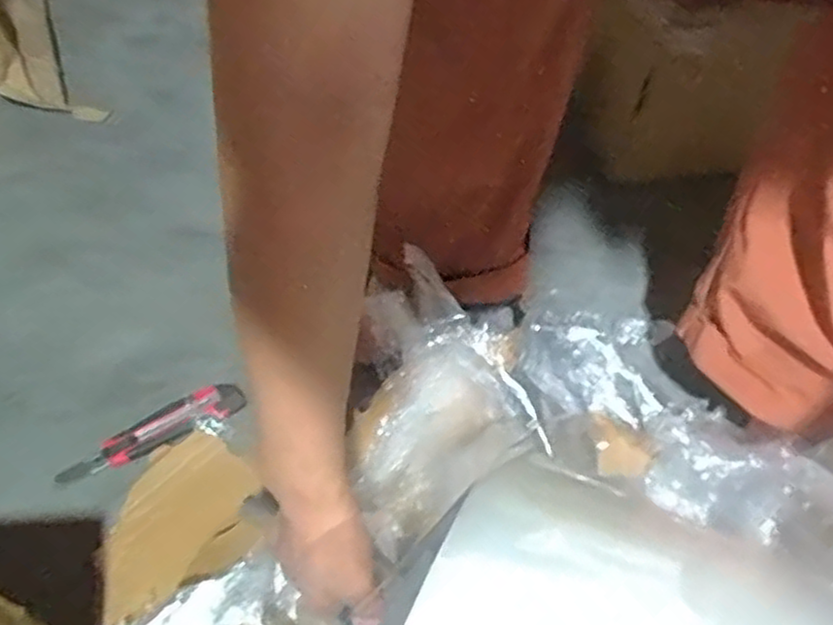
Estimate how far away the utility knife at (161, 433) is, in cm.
71.9
